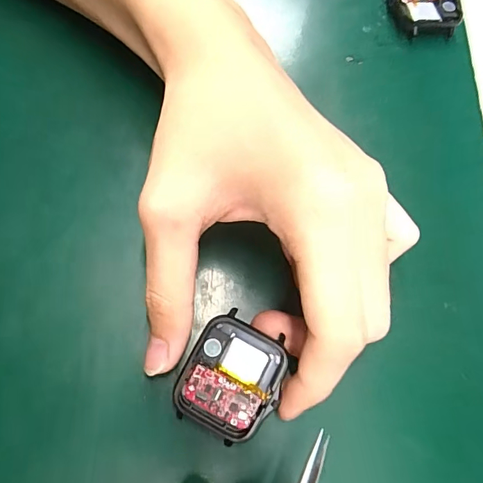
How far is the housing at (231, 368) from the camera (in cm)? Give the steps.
Edges: (283, 334), (224, 443)
Actual size ≈ 5.2 cm
Size in pixels = √((283 − 224)² + (443 − 334)²) = 124 px
Focal length ≈ 420 px
Depth = focal length × actual size / size in pixels = 420 × 5.2 / 124 = 17.6 cm
